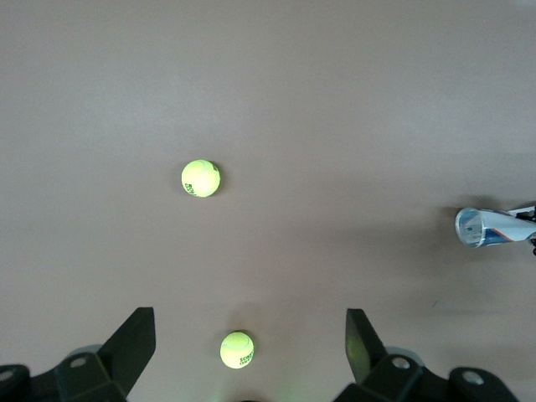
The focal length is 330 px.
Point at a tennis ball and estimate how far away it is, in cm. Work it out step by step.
Pixel: (199, 173)
Edge pixels: (182, 178), (219, 178)
Span in pixels = 219 - 182 = 37 px
Physical span ~ 6.6 cm
Depth = focal length * physical span / span in pixels = 330 * 6.6 / 37 = 58.9 cm
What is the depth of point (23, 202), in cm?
63.0
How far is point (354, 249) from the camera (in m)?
0.656
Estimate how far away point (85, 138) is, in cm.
61.0
